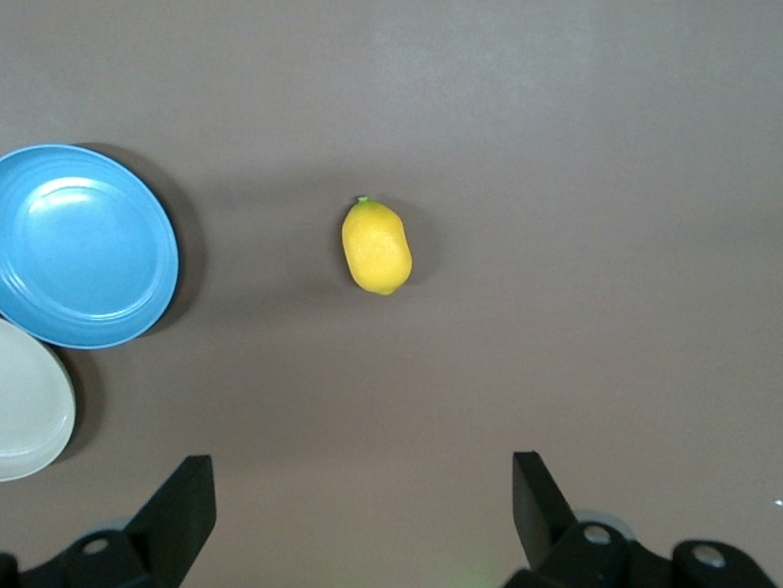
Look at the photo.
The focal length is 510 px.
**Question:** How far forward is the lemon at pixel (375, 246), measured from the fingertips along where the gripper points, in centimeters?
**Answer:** About 29.1 cm

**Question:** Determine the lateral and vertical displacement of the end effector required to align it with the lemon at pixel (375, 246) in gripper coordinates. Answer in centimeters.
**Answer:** 0.6 cm to the left; 5.2 cm up

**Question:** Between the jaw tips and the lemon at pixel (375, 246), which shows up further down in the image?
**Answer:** The jaw tips

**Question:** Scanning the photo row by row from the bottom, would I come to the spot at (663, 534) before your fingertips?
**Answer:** Yes

